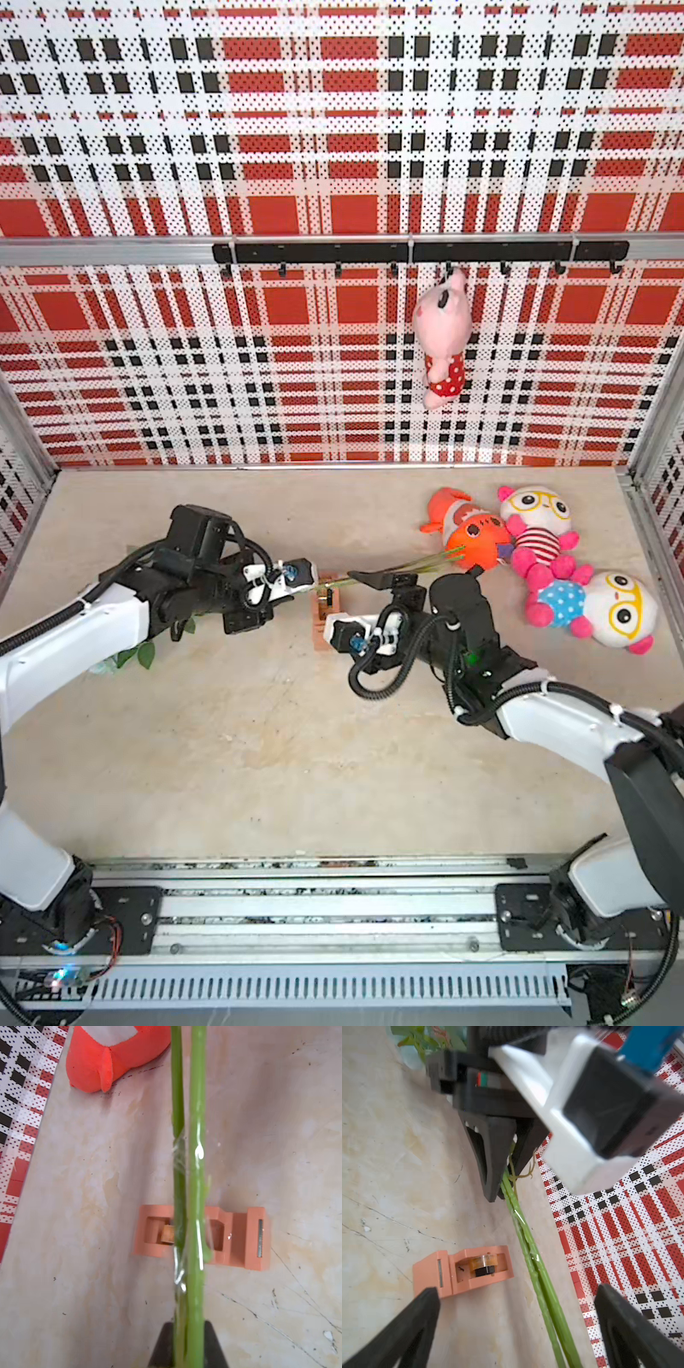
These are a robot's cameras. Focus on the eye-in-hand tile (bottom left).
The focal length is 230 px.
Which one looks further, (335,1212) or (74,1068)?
(74,1068)

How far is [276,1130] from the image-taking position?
0.23 m

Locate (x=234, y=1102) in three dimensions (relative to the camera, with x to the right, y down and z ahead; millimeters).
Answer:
(72, -99, 257)

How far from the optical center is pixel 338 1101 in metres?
0.21

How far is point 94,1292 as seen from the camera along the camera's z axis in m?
0.29

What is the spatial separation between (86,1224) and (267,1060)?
293 millimetres

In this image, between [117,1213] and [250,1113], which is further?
[117,1213]

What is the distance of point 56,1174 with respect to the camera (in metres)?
0.38

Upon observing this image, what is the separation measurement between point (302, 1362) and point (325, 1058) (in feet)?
0.86

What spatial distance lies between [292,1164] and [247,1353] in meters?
0.17

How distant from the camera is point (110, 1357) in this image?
0.26m

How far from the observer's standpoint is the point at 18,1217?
0.40 m

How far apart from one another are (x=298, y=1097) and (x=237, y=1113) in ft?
0.20

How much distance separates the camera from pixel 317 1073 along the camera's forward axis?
0.22 meters

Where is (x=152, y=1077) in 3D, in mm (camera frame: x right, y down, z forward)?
(-24, -155, 326)

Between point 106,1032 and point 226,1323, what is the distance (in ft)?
1.05

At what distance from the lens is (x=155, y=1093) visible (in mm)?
317

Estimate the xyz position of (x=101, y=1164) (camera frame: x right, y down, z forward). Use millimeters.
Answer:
(-98, -43, 336)

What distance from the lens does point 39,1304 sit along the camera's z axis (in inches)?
13.01

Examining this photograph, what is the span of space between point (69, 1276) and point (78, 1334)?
69mm

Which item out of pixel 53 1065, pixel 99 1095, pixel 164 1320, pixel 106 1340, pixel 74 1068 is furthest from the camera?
pixel 53 1065

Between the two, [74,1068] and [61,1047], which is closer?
[74,1068]

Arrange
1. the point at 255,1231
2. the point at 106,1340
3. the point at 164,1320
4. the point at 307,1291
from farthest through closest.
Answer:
the point at 106,1340 > the point at 164,1320 > the point at 307,1291 > the point at 255,1231
